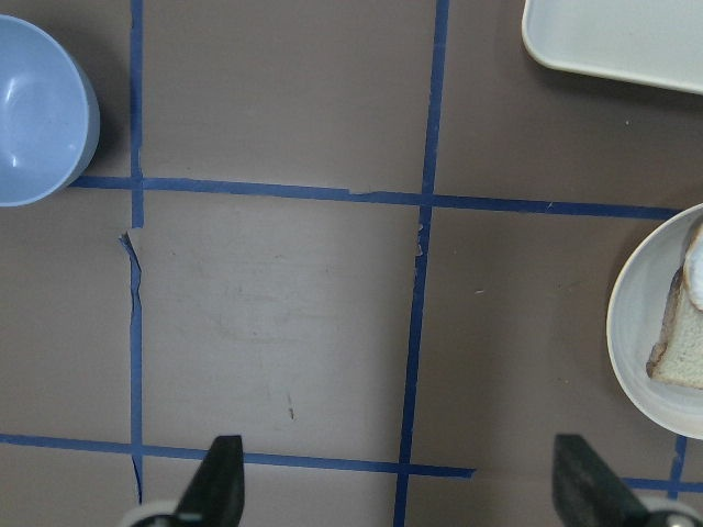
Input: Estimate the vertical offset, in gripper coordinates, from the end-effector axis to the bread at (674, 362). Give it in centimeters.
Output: Down by 5.1cm
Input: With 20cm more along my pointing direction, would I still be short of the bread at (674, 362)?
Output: Yes
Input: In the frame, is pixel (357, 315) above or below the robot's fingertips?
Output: Above
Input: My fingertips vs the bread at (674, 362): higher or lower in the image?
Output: Lower
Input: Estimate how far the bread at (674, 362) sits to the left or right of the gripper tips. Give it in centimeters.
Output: Right by 24.7cm
